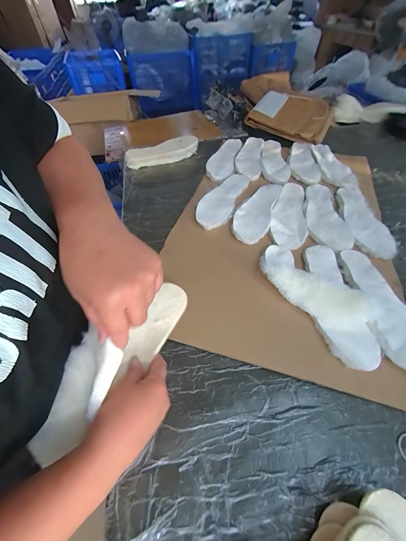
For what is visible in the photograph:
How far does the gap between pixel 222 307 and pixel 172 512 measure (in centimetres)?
35.0

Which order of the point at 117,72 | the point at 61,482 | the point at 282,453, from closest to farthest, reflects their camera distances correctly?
the point at 61,482 → the point at 282,453 → the point at 117,72

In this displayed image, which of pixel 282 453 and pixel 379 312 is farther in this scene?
pixel 379 312

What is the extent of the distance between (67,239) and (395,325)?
1.673ft

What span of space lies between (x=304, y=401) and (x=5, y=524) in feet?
1.132

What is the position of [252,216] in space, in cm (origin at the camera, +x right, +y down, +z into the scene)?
(12.4, -13.5, 56.7)

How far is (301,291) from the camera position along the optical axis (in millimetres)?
407

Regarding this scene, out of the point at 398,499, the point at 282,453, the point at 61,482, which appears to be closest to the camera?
the point at 61,482

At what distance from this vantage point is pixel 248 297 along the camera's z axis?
0.498m

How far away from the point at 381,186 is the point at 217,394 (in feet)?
2.537

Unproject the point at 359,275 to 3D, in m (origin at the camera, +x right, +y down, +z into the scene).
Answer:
(0.315, 0.010, 0.454)

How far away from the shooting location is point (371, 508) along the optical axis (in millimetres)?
234

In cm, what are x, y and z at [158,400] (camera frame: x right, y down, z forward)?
(-5.1, 15.0, 26.0)

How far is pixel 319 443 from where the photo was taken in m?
0.306

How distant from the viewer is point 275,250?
50.6 cm

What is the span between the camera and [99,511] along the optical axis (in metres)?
0.842

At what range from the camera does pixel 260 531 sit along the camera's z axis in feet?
0.841

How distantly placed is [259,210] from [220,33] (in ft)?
7.804

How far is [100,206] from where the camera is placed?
24.3 cm

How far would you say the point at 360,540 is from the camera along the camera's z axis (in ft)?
0.702

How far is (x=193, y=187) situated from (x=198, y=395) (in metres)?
0.574

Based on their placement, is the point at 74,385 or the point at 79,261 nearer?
the point at 79,261

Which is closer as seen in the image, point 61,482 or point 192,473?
point 61,482
